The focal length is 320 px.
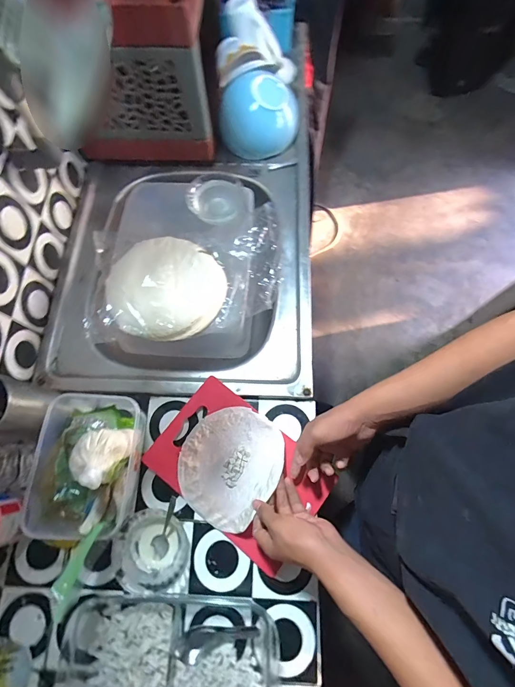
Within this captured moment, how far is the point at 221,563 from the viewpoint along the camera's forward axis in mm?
509

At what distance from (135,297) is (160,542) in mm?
405

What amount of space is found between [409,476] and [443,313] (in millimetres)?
1445

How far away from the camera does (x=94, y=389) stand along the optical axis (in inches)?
22.82

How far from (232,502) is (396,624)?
271mm

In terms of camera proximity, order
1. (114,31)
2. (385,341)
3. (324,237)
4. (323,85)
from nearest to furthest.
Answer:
(114,31) → (323,85) → (385,341) → (324,237)

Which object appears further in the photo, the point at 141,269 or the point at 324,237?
the point at 324,237

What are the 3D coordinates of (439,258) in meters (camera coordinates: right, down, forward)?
(0.915, -0.428, 1.627)

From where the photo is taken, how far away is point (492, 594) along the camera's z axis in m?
0.225

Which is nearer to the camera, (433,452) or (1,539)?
(433,452)

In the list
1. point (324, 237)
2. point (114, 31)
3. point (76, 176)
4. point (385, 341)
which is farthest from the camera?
point (324, 237)

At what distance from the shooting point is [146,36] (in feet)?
1.651

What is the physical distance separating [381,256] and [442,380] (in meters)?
1.364

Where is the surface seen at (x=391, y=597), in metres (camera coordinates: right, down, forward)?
(0.140, 0.267, 0.340)

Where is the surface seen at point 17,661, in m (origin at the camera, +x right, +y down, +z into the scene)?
(-0.354, 0.468, 0.477)

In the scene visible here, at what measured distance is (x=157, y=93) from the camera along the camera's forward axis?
58.9cm

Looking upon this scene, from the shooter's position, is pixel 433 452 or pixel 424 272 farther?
pixel 424 272

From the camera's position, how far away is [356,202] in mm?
1837

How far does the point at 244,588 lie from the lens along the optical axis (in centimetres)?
49.7

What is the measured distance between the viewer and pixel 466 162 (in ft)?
6.292

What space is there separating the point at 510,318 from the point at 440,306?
1388mm

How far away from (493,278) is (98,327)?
5.955ft

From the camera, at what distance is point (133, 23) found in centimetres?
48.3
